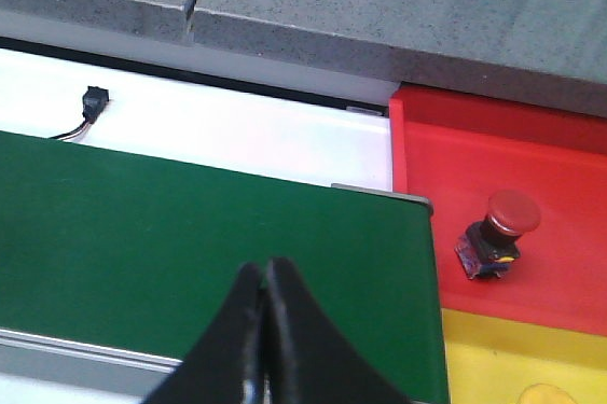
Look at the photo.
Depth to the yellow tray near (497, 358), please.
1: 83 cm
2: 40 cm
2
How much jaw opening does the red button require?
1: 6 cm
2: 4 cm
2
distance camera the red button
1: 40 cm
2: 62 cm
1
